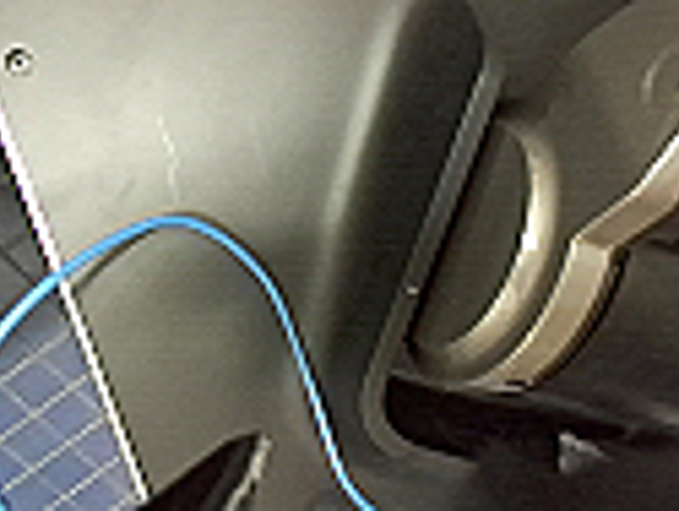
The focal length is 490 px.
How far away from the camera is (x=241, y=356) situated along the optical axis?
22.9 centimetres

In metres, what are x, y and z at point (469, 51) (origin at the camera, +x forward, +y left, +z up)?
(0.204, -0.054, 0.084)

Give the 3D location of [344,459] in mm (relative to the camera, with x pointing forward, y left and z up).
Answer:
(248, -3, -105)

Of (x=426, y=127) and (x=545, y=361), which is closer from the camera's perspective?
(x=545, y=361)

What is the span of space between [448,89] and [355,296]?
99 mm

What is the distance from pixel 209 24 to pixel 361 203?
10.1cm

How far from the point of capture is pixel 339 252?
22.9 centimetres

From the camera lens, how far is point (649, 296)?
165 millimetres

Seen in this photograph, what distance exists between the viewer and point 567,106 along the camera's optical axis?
16.9 cm

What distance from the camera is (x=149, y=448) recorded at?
0.734 ft

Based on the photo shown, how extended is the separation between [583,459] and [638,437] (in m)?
0.038

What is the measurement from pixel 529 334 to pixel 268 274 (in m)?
0.116

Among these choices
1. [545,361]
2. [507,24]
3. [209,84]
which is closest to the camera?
[545,361]

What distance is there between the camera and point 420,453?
9.21 inches

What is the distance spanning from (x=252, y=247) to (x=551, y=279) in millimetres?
126

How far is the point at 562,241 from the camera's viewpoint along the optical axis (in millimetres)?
162

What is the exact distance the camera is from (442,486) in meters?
0.266

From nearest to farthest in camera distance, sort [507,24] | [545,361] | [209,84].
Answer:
[545,361] → [209,84] → [507,24]

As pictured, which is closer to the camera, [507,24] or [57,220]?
[57,220]

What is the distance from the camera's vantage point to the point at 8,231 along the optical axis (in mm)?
485

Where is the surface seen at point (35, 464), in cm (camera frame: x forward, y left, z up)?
(54.8, 35.3, -24.3)

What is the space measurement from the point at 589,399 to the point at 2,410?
0.590 m
